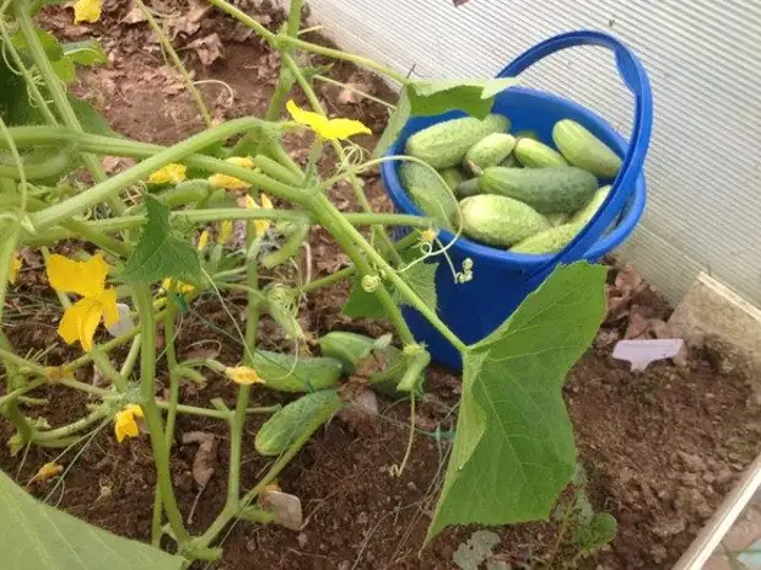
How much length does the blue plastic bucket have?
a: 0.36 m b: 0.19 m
a
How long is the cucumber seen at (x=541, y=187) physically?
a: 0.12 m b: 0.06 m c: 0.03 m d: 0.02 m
a
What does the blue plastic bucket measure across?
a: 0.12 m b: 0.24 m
b
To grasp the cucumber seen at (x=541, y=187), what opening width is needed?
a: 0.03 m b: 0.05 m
b
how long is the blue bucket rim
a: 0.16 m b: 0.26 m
b
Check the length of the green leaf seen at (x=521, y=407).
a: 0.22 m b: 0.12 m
a
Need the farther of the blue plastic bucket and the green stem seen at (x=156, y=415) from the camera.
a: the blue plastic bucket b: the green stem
a
